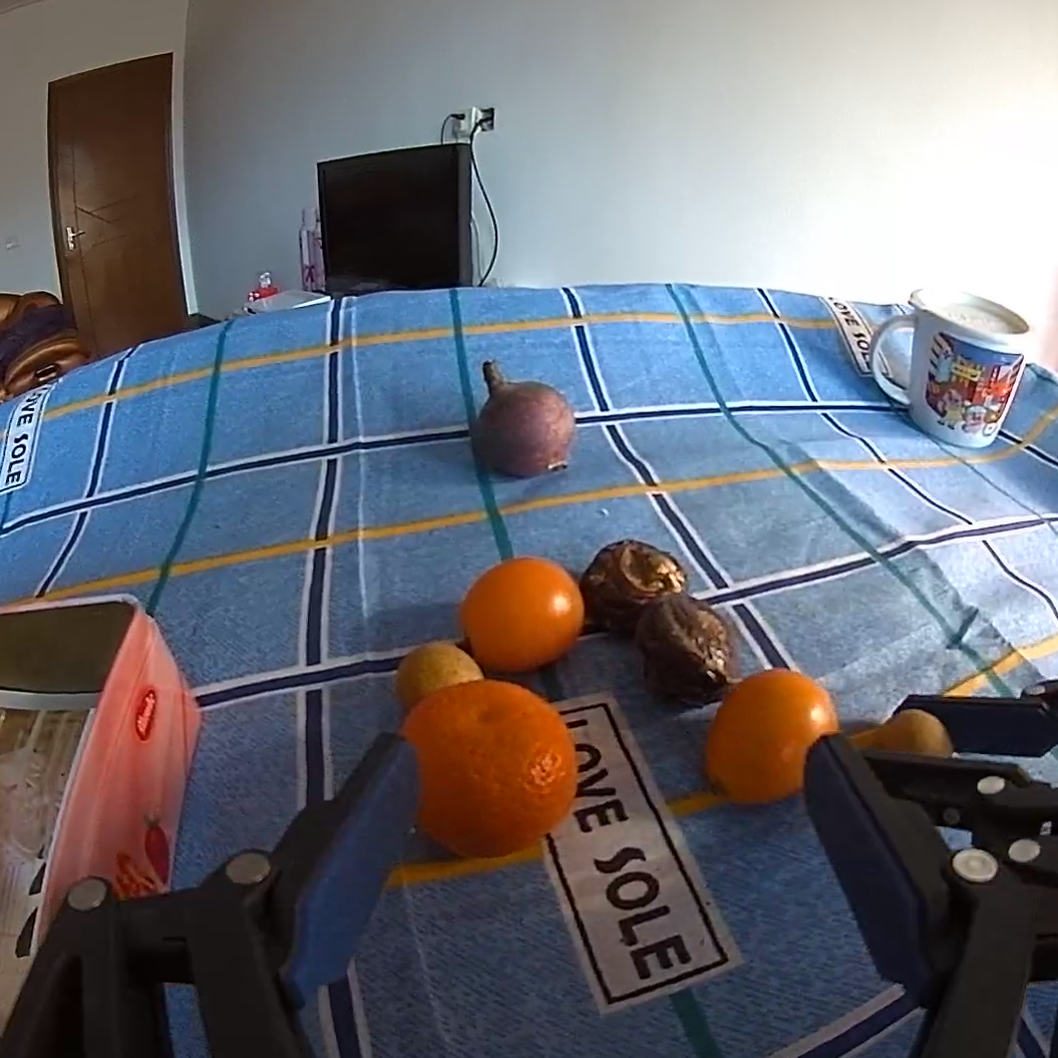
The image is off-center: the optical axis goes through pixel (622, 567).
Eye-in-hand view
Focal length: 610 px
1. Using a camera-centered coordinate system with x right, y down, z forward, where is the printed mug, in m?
(0.239, -0.139, 0.349)
